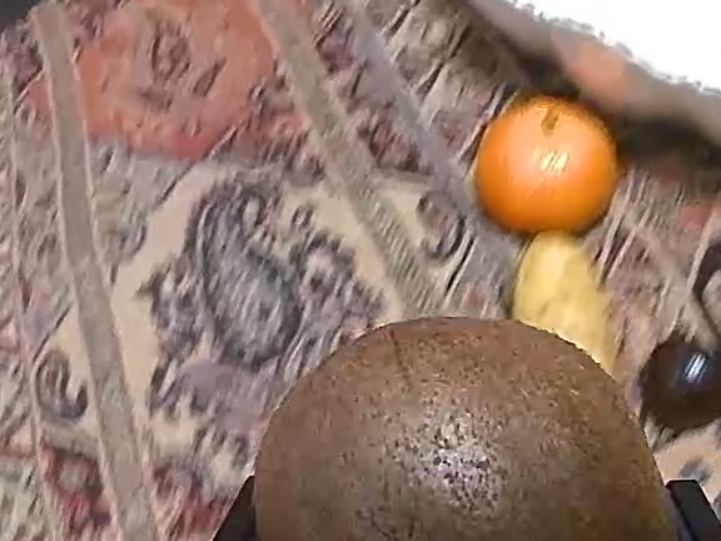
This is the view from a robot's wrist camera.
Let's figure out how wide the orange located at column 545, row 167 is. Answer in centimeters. 4.7 centimeters
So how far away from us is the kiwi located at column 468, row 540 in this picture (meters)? 0.082 meters
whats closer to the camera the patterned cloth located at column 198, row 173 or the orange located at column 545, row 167 The orange
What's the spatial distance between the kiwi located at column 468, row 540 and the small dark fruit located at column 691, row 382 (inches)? 5.8 inches
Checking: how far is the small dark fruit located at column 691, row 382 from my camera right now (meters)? 0.213 meters
